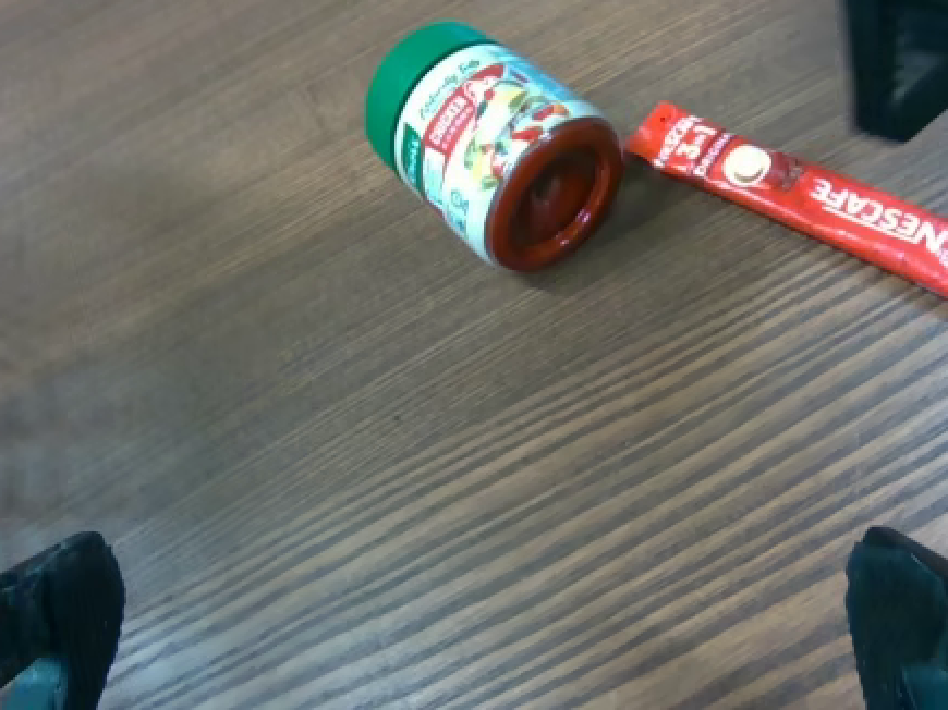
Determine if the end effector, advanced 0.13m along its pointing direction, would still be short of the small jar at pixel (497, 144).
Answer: Yep
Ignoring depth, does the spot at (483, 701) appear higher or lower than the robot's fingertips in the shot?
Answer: Lower
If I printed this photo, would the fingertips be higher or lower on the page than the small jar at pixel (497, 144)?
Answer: Lower
